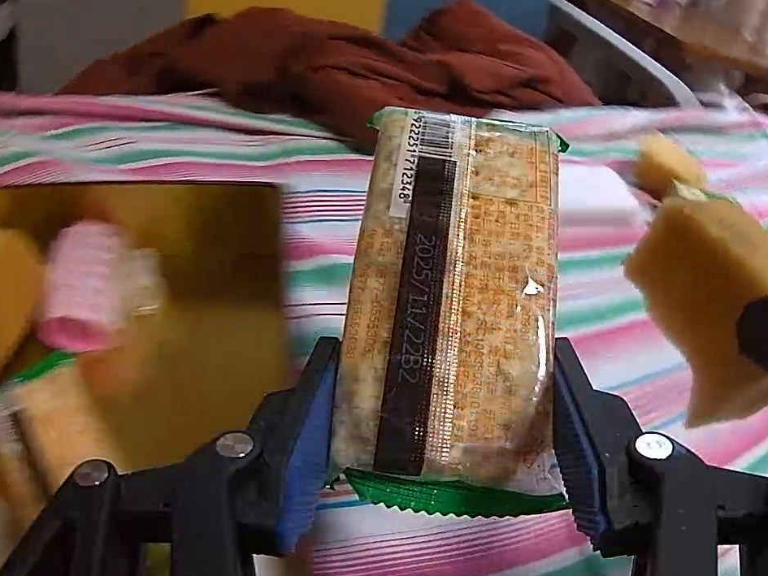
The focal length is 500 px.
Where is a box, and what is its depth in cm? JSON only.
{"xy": [217, 233], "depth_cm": 24.8}
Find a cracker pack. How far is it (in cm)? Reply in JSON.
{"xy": [452, 292], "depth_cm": 11.1}
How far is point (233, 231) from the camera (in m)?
0.248
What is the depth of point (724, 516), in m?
0.060
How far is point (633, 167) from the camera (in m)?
0.447
